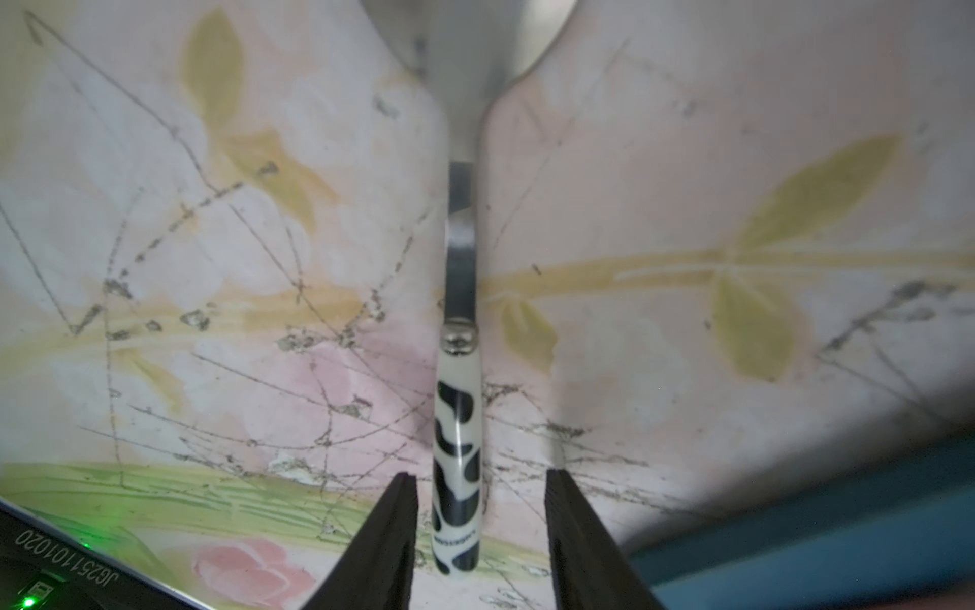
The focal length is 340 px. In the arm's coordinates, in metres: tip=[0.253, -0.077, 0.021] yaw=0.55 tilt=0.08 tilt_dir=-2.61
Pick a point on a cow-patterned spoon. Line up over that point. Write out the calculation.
Cow-patterned spoon: pixel (458, 423)
Where the gripper would land: (482, 491)
Error right in the image: about -0.005 m
Error up in the image: about 0.026 m
Image right, in the arm's axes = (cos(yaw), sin(yaw)) = (cos(0.55), sin(0.55)) = (0.853, 0.523)
Image up, in the arm's axes = (-sin(yaw), cos(yaw)) = (-0.523, 0.853)
Move = error right * image right + error up * image up = -0.005 * (0.853, 0.523) + 0.026 * (-0.523, 0.853) = (-0.018, 0.020) m
Goal = tip + move = (0.253, -0.077) + (-0.018, 0.020) = (0.235, -0.057) m
Length of the move = sqrt((-0.018)^2 + 0.020^2) = 0.027 m
Lined up to begin with (within 0.02 m)? 0.027 >= 0.02, so no
